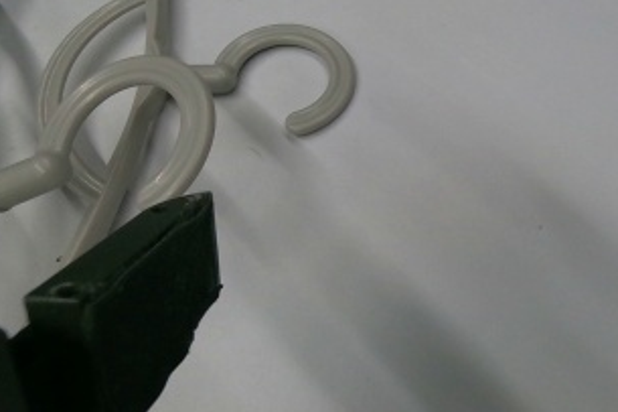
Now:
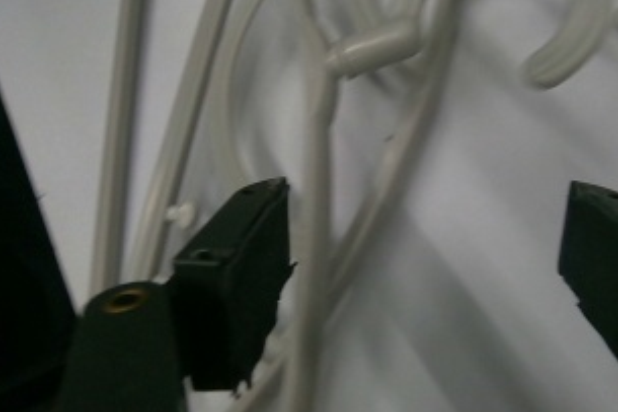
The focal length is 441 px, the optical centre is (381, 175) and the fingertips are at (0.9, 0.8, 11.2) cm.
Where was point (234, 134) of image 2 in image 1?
out of view
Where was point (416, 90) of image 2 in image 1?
[93, 204]
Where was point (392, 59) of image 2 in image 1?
[34, 193]
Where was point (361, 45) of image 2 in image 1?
out of view
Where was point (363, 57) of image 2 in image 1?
out of view
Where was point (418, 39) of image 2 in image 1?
[69, 168]
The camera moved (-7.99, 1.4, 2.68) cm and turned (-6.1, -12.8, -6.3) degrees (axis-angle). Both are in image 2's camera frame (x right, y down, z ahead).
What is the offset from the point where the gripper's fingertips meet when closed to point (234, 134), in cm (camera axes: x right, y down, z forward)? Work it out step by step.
In image 1: out of view, so can't triangulate
Depth ≈ 16.9 cm
Right of the camera = (x − centre x) × depth / focal length = (234 − 381) × 16.9 / 441 = -5.6 cm
Down from the camera = (y − centre y) × depth / focal length = (134 − 175) × 16.9 / 441 = -1.6 cm
Offset = (right, down, depth) − fingertips = (-5.6, -1.6, 16.9) − (0.9, 0.8, 11.2) = (-6.5, -2.4, 5.7) cm
Between the fingers? no
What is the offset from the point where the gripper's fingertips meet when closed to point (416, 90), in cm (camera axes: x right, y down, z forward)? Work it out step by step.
In image 1: (93, 204)
Lens distortion: small
Corrected for the turn = (93, 204) rotated by (6.1, 12.8, 6.3) degrees = (218, 133)
Parallax in x = 218 − 416 = -198 px
Pixels from centre = 218 − 381 = -163 px
Depth = (focal length × move right − pixels from centre × move ahead) / parallax = (441 × (-7.99) − (-163) × 2.68) / (-198) = (-3523.59 − (-436.84)) / (-198) = -3086.75 / (-198) = 15.6 cm
Right of the camera = (x − centre x) × depth / focal length = (416 − 381) × 15.6 / 441 = 1.2 cm
Down from the camera = (y − centre y) × depth / focal length = (90 − 175) × 15.6 / 441 = -3.0 cm
Offset = (right, down, depth) − fingertips = (1.2, -3.0, 15.6) − (0.9, 0.8, 11.2) = (0.3, -3.8, 4.4) cm
Between the fingers? no
